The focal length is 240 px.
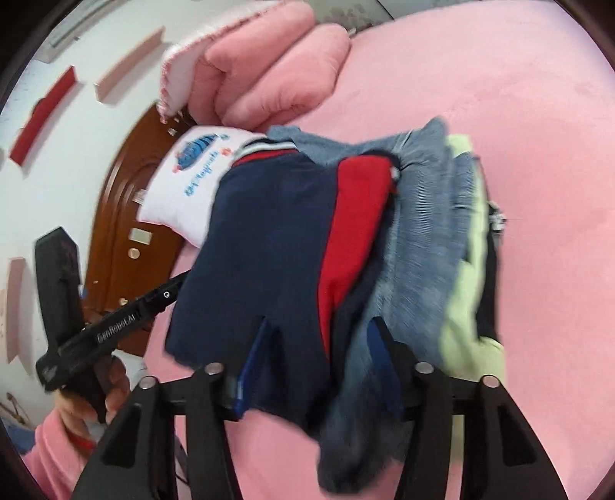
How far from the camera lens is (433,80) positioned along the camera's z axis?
1.084ft

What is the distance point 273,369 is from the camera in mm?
133

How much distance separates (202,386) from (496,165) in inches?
13.38

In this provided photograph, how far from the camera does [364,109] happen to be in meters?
0.446

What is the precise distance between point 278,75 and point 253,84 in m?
0.102

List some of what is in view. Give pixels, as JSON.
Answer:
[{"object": "pink sleeve", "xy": [54, 454]}, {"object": "navy garment", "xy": [269, 239]}, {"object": "denim", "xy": [423, 239]}]

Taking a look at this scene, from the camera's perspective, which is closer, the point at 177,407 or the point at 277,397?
the point at 177,407

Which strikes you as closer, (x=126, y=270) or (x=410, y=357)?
(x=410, y=357)

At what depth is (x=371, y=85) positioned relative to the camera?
18.68 inches

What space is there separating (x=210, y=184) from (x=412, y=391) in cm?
64.5

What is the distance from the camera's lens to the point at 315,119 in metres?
0.583

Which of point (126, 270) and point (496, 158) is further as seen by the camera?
point (126, 270)

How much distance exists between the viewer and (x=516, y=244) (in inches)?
6.94

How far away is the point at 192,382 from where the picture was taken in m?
0.066

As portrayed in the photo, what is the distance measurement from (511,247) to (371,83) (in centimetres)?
55.1

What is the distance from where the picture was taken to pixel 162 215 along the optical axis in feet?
1.973

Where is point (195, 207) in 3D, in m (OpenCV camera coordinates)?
(-0.321, -0.151, 0.559)

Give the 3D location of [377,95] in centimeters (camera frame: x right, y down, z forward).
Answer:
(14.1, -39.1, 43.6)
